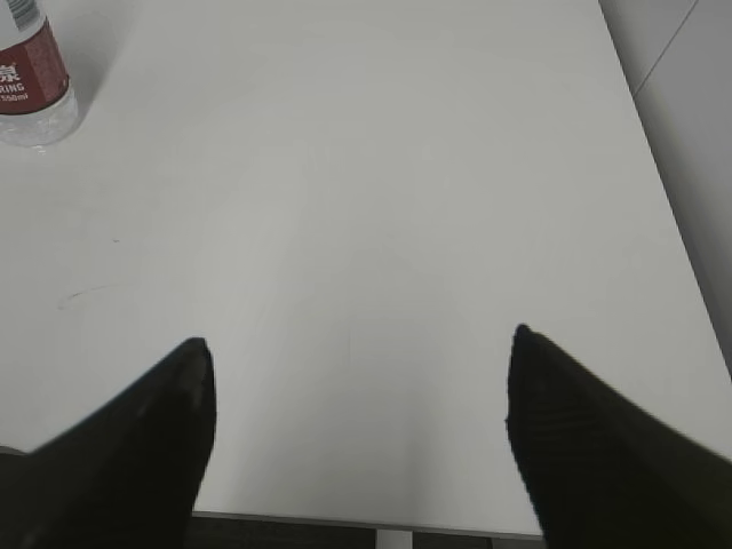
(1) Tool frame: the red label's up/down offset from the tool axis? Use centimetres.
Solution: Around 2.4 cm up, I think.
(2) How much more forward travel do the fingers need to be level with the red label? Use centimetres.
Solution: The red label is 29.1 cm ahead.
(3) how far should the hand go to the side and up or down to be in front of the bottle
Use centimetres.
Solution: The move is 21.5 cm left and 0.4 cm up.
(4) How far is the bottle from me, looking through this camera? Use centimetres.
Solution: The depth is 38.6 cm.
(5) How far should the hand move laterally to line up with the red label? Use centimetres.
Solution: From here, 20.9 cm left.
